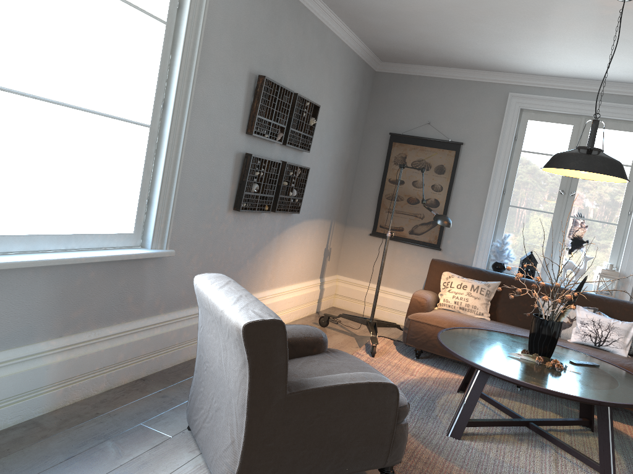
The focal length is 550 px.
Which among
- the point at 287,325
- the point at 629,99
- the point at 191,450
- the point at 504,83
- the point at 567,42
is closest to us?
the point at 191,450

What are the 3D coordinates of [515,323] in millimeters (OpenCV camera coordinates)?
(1756, 799, 4845)

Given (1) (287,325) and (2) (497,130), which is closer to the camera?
(1) (287,325)

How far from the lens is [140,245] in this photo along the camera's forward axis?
10.3 feet

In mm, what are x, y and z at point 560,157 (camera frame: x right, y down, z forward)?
(1452, -456, 3265)

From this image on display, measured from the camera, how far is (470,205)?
18.5ft

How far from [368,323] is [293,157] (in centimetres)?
159

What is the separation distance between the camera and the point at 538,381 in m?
2.97

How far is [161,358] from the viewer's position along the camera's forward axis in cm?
339

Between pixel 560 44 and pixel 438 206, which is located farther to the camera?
pixel 438 206

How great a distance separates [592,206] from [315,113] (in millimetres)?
2811

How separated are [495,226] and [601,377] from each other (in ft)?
8.16

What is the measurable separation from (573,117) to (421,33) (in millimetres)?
1814

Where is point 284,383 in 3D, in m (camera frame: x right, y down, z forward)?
(-0.12, 0.58, 2.10)

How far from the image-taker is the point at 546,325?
336cm

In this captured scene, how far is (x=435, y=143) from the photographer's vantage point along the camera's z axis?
5718 millimetres

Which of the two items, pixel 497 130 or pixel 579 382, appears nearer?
pixel 579 382

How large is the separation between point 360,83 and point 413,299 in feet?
7.74

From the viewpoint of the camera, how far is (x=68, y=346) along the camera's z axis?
8.87 feet

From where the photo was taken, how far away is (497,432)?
11.1 feet

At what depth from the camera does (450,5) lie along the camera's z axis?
3912mm

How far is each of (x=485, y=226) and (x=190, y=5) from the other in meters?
3.70

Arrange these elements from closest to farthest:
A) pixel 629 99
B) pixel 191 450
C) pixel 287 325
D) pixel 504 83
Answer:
pixel 191 450 → pixel 287 325 → pixel 629 99 → pixel 504 83
